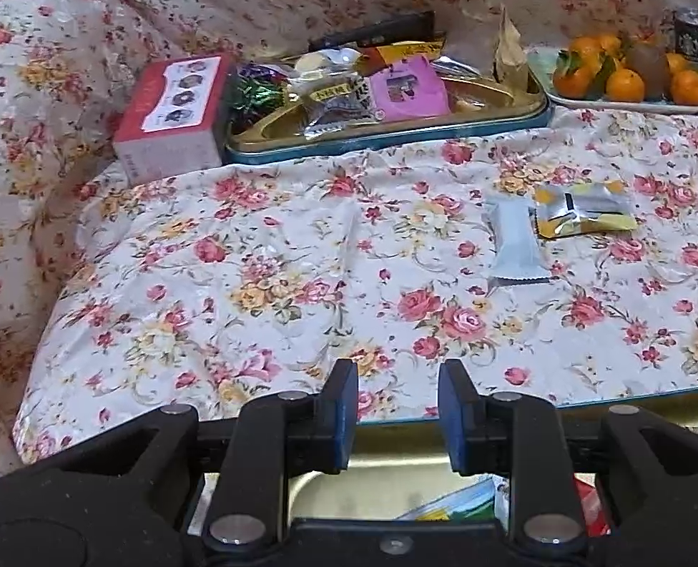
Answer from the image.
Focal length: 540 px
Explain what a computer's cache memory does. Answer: It keeps frequently used data close to the processor so it can be accessed faster.
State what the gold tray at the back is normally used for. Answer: Holding or serving snacks
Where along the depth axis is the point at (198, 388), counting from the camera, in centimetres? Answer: 32.6 cm.
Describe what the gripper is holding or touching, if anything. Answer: The gripper is not holding anything; its jaws are open and empty.
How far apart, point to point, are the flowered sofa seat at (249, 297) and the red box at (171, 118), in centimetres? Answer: 19.9 cm.
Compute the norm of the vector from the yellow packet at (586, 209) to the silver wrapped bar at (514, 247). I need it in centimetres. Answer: 7.2 cm.
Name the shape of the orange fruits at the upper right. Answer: Round
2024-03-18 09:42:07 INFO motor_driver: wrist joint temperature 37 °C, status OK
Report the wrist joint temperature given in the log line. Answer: 37 °C
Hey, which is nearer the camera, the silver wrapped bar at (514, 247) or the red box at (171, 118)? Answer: The silver wrapped bar.
